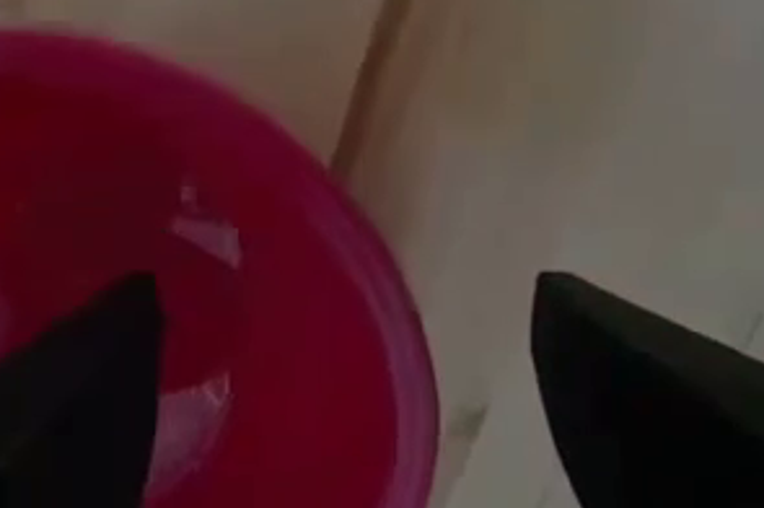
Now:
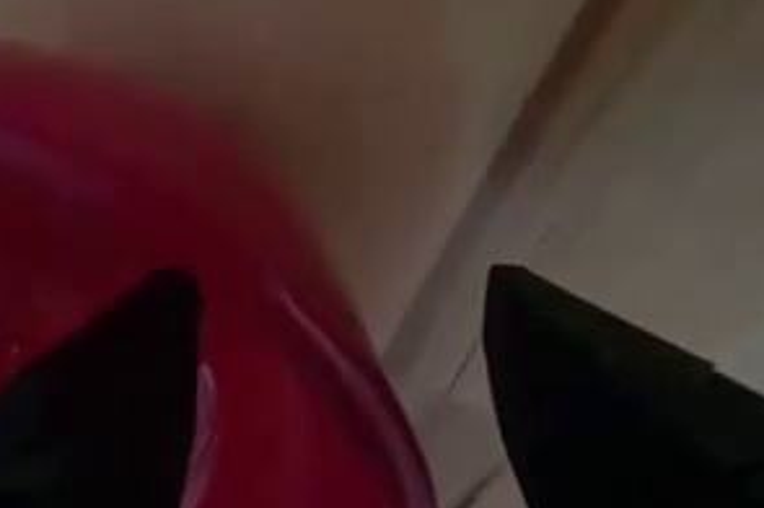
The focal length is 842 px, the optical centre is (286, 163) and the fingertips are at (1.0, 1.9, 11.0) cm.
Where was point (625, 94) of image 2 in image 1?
[403, 128]
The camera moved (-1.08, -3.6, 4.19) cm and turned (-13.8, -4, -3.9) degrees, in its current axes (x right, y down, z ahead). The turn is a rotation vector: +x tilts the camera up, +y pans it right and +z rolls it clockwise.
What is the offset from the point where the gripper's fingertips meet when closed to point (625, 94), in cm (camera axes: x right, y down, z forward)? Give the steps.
In image 1: (403, 128)
Lens distortion: small
Corrected for the turn = (403, 128) rotated by (13.8, 4, 3.9) degrees = (479, -72)
Shift in y = -72 − 94 = -166 px
Pixels from centre = -72 − 163 = -235 px
Depth = (focal length × move down − pixels from centre × move ahead) ÷ shift = (842 × (-3.6) − (-235) × 4.19) ÷ (-166) = (-3031.2 − (-984.65)) ÷ (-166) = -2046.55 ÷ (-166) = 12.3 cm
Right of the camera = (x − centre x) × depth ÷ focal length = (625 − 286) × 12.3 ÷ 842 = 5.0 cm
Down from the camera = (y − centre y) × depth ÷ focal length = (94 − 163) × 12.3 ÷ 842 = -1.0 cm
From the fingertips = (right, down, depth) − fingertips = (5.0, -1.0, 12.3) − (1.0, 1.9, 11.0) = (4.0, -2.9, 1.3) cm
Between the fingers? no
